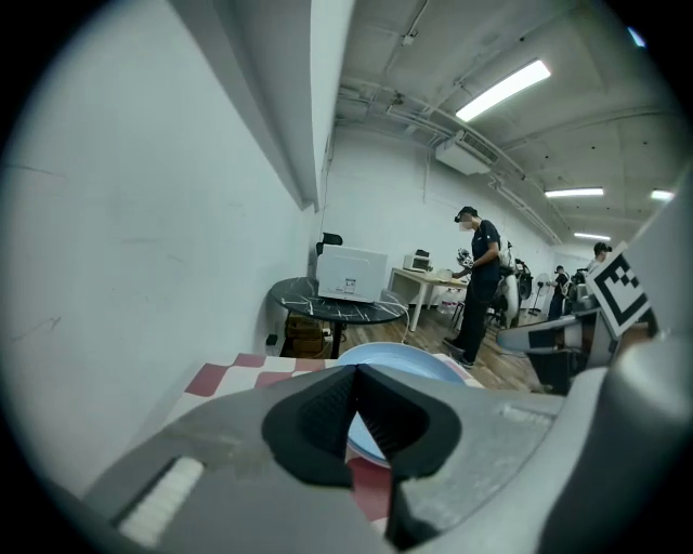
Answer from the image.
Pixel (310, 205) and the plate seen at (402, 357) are 1.86m apart.
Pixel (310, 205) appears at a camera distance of 1.75m.
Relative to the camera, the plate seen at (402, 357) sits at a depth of 0.33m.
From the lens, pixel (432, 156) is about 2.36m away.
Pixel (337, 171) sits 2.25m from the camera.
